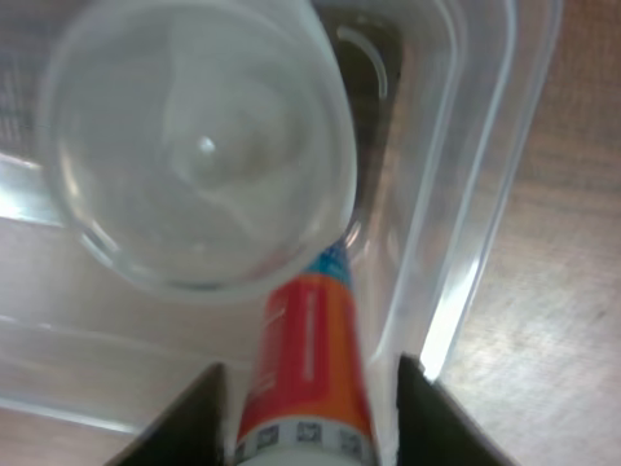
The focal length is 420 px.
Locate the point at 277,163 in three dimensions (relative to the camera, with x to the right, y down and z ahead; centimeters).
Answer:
(-1.5, -3.0, 18.3)

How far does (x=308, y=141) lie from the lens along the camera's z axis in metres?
0.178

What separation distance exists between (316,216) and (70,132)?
120mm

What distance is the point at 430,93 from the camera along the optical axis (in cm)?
17.0

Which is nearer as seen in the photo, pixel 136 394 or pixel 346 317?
pixel 346 317

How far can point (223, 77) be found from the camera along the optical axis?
0.548 feet

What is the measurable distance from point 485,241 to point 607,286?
60 mm

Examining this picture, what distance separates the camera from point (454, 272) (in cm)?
19.8

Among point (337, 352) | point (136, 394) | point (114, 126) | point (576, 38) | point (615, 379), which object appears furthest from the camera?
point (136, 394)

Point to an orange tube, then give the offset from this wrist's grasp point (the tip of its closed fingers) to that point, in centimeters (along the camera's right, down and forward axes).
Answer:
[305,376], offset (0.3, -0.4, -0.6)

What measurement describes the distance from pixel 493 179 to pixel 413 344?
90 millimetres

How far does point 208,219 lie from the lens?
196 mm

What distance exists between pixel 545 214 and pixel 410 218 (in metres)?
0.057

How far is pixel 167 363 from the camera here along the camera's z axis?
0.236 m

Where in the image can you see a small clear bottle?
(202, 154)

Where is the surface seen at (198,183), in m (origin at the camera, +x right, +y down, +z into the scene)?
(-0.051, -0.023, 0.190)

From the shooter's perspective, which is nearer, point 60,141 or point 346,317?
point 346,317

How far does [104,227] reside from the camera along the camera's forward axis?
20.3cm

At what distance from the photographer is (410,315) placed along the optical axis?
8.20 inches
